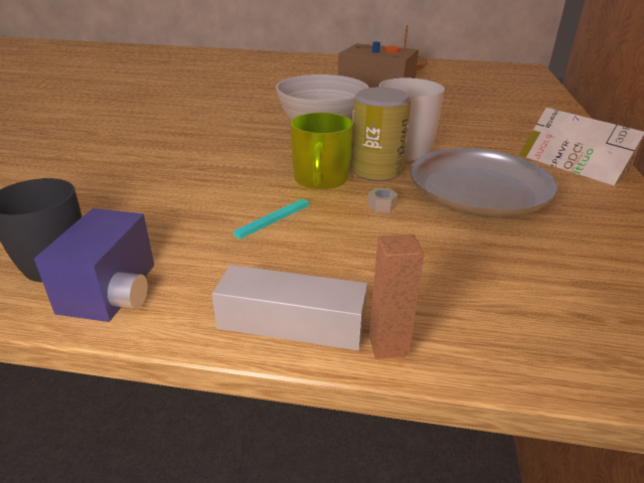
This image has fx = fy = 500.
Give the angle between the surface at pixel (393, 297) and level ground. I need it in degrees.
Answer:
90 deg.
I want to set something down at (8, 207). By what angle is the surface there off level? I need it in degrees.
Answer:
89 deg.
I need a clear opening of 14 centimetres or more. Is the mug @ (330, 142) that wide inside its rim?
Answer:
Nope.
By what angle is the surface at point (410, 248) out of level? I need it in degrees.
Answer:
1 deg.
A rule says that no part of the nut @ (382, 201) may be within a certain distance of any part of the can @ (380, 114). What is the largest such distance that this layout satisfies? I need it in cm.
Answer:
5 centimetres.
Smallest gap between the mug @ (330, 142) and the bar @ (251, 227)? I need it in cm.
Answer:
2 centimetres.
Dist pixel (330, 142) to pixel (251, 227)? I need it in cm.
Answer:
15 centimetres.
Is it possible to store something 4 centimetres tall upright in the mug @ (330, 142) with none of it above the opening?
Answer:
Yep.
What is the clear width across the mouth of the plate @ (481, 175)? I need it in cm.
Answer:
18 centimetres.
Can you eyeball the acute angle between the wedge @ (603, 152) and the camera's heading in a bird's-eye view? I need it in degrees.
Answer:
44 deg.
